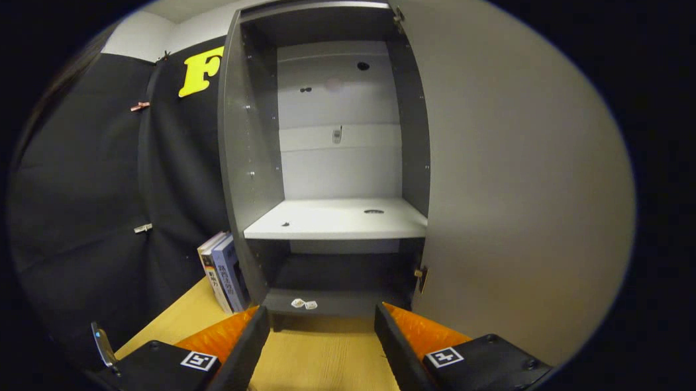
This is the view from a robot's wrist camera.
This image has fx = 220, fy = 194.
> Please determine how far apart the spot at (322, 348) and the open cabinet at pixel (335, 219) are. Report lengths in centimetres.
35 cm
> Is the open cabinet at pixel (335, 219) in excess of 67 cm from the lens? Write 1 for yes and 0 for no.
0
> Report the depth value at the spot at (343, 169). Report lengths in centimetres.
60 cm
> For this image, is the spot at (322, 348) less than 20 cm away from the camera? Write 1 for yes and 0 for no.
0
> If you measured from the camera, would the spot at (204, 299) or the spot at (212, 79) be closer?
the spot at (204, 299)
